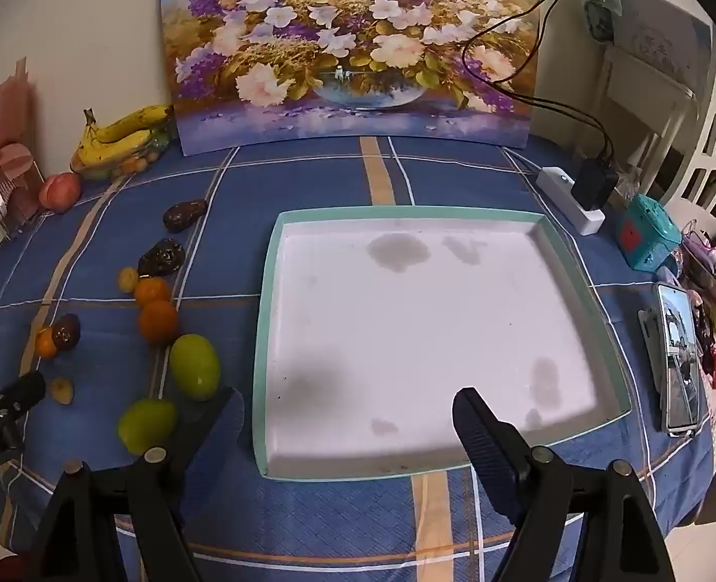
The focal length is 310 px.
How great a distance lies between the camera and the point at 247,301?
26.4cm

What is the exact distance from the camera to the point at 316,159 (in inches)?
15.71

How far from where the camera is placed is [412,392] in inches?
8.54

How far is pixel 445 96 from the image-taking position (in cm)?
40.6

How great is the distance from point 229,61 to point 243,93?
0.061 m

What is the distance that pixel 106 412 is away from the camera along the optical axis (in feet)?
0.624

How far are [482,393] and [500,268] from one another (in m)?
0.134

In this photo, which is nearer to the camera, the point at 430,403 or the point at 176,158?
the point at 430,403

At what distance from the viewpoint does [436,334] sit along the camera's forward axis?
0.246 meters

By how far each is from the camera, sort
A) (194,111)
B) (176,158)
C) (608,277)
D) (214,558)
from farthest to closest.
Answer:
(176,158)
(194,111)
(608,277)
(214,558)

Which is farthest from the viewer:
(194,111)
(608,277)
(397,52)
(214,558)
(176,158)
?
(176,158)

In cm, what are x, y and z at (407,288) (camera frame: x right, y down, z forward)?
(4.3, -0.2, 27.2)

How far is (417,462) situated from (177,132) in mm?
644

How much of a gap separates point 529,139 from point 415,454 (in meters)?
0.607

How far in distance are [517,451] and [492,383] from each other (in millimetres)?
166

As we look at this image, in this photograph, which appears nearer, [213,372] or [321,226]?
[213,372]

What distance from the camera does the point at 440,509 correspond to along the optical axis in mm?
167

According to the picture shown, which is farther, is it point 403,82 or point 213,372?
point 403,82

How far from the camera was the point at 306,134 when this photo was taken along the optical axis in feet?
1.437

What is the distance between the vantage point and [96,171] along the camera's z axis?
1.262 ft

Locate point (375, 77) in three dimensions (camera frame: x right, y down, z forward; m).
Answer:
(0.028, -0.319, 0.386)

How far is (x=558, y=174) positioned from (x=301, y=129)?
0.397 metres

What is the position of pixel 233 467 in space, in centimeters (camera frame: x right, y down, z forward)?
(-8.6, 12.3, 18.0)
